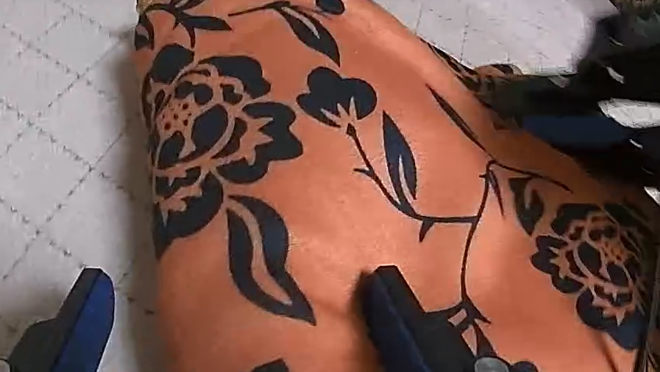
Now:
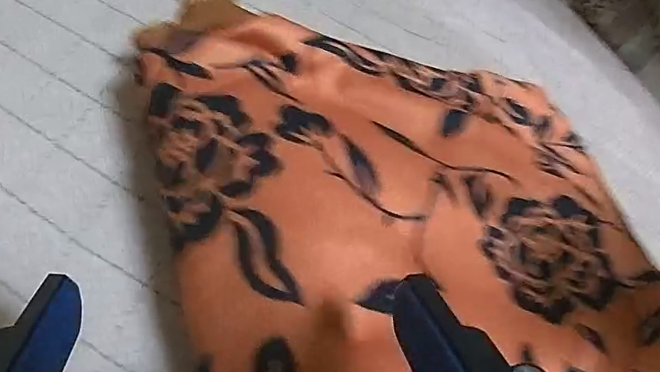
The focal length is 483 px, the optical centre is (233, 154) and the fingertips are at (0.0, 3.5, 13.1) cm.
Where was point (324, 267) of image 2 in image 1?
[341, 278]
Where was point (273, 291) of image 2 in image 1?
[274, 304]
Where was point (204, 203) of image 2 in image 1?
[198, 186]
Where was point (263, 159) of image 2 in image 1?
[276, 135]
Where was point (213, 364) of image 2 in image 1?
out of view
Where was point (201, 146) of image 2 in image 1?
[204, 114]
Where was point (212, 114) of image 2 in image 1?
[223, 78]
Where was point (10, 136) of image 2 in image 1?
out of view
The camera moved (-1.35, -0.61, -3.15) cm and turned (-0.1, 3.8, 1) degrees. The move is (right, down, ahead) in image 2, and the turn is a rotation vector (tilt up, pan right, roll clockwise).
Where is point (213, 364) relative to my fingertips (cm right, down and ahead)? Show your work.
Match in image 1: out of view, so can't triangulate
Estimated depth ~ 14.7 cm
Right of the camera ~ -0.6 cm
Down from the camera ~ 6.8 cm
From the fingertips = (right, down, depth) - fingertips = (-0.6, 6.8, 14.7) - (0.0, 3.5, 13.1) = (-0.6, 3.3, 1.6) cm
Between the fingers? no
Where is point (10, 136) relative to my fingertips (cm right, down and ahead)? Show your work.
Match in image 1: out of view, so can't triangulate
Estimated depth ~ 21.6 cm
Right of the camera ~ -10.8 cm
Down from the camera ~ -0.9 cm
From the fingertips = (right, down, depth) - fingertips = (-10.8, -0.9, 21.6) - (0.0, 3.5, 13.1) = (-10.8, -4.4, 8.5) cm
Between the fingers? no
